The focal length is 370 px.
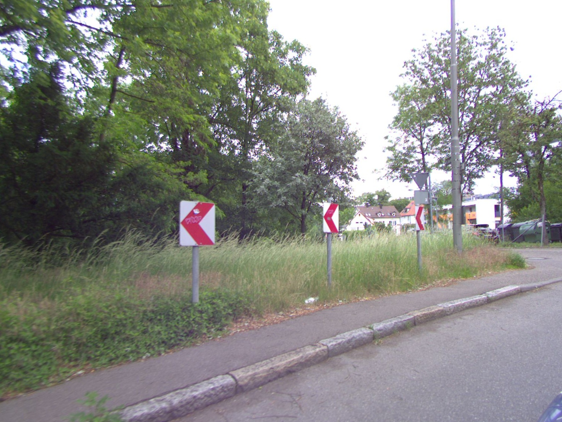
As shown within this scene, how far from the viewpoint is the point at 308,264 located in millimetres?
7404

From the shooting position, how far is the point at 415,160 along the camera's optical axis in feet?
125

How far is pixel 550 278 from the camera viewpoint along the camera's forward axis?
7630 mm

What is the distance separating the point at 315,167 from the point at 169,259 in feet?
35.7

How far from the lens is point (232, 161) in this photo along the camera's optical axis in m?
17.6

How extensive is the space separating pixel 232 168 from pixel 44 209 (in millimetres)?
10745

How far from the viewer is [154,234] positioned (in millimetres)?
19582

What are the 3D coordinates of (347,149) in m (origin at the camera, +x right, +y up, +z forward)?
(2.50, 2.20, 13.94)

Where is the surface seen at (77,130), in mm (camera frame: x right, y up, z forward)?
(-4247, 1611, 7646)

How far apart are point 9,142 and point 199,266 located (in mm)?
4199

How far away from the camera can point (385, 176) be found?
39.4 meters

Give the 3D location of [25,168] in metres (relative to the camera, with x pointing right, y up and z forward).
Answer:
(-4.94, 0.79, 7.09)

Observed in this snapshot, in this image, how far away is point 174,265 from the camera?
6757mm

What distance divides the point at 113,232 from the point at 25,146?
3531mm

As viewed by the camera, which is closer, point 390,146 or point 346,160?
point 346,160

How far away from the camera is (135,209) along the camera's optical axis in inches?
382

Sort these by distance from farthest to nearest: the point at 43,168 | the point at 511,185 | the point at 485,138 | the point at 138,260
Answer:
the point at 511,185, the point at 485,138, the point at 43,168, the point at 138,260

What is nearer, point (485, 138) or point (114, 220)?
point (114, 220)

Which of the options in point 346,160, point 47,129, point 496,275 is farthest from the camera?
point 346,160

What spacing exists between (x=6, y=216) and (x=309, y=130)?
10.00 m

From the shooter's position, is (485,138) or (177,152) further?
(485,138)

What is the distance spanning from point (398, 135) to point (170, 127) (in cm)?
2593

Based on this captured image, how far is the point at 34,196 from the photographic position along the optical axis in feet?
23.8
